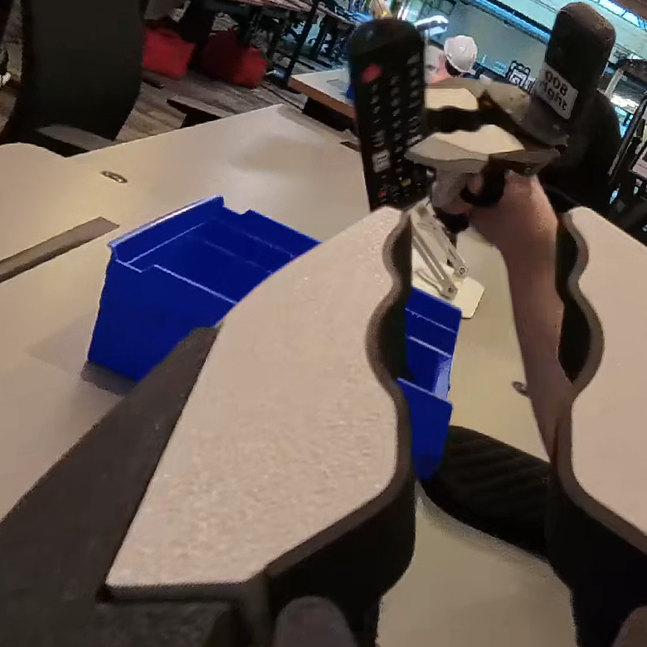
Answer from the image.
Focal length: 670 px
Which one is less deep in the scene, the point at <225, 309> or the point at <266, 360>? The point at <266, 360>
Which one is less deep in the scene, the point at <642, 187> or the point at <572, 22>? The point at <572, 22>
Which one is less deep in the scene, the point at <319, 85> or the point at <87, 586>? The point at <87, 586>
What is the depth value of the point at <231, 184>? 119.7 cm
